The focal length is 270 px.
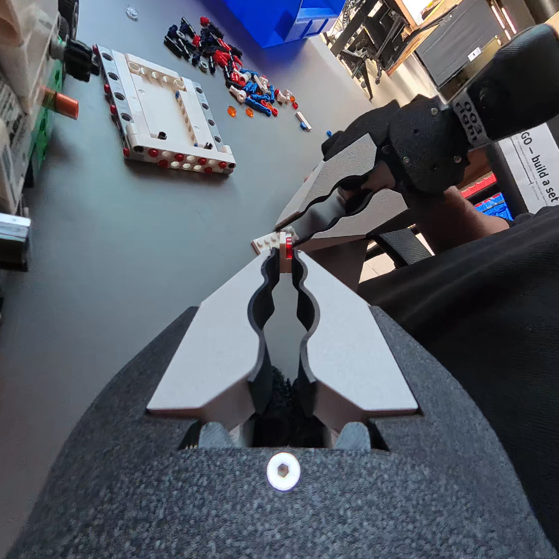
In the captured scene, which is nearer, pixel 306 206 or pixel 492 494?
pixel 492 494

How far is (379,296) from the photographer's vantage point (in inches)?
11.77

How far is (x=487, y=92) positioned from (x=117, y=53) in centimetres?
23.6

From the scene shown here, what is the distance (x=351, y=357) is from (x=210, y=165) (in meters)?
0.17

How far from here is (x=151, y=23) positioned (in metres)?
0.23

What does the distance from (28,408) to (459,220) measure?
0.37m

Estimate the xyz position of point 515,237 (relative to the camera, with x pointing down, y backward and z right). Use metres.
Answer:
(-0.037, -0.235, 0.210)

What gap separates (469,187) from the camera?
69.5 centimetres

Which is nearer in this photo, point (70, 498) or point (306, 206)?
point (70, 498)

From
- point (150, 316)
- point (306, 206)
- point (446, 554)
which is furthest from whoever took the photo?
point (306, 206)

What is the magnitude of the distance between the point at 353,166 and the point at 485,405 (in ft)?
0.66

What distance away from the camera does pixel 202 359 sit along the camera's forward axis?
0.252 feet

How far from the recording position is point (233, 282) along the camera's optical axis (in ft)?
0.37

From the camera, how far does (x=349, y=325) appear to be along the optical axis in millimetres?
88

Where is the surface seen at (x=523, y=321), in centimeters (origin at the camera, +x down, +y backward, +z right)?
(3.1, -19.2, 17.9)

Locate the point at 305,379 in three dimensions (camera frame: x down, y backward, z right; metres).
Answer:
(0.028, -0.073, 0.007)

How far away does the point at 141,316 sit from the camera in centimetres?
14.1

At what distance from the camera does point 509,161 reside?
0.50 metres

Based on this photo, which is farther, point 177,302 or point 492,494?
point 177,302

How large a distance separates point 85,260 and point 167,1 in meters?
0.28

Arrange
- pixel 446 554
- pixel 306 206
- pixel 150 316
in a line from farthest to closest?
pixel 306 206
pixel 150 316
pixel 446 554

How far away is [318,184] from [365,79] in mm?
3447

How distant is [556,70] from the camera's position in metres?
0.13
